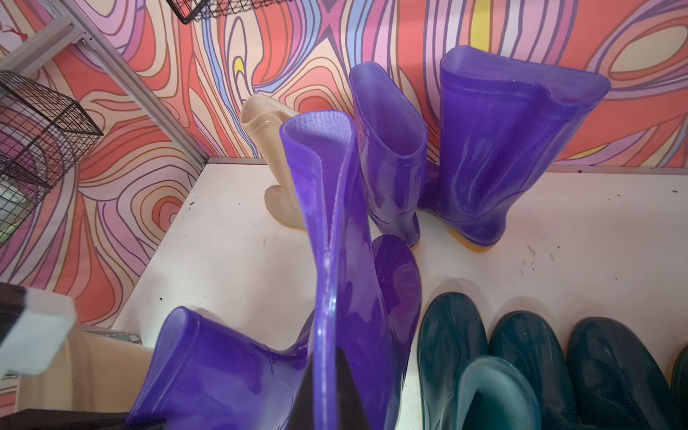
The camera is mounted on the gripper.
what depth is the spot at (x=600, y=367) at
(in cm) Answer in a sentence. Seen from the camera, the spot at (x=600, y=367) lies at a depth of 30.6 centimeters.
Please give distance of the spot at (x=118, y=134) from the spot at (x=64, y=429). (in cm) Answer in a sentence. A straight line from the spot at (x=118, y=134) to the spot at (x=64, y=429) would be 66.3 centimeters long.
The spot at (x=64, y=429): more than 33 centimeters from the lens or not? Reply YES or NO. NO
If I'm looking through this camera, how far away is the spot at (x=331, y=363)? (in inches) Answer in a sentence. The distance between the lens and the spot at (x=331, y=363) is 2.8 inches.
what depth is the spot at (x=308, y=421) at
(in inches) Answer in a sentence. The z-distance from the camera to the spot at (x=308, y=421) is 2.4 inches.
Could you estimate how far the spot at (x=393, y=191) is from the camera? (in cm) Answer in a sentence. From where the picture was taken, the spot at (x=393, y=191) is about 31.4 centimeters away.
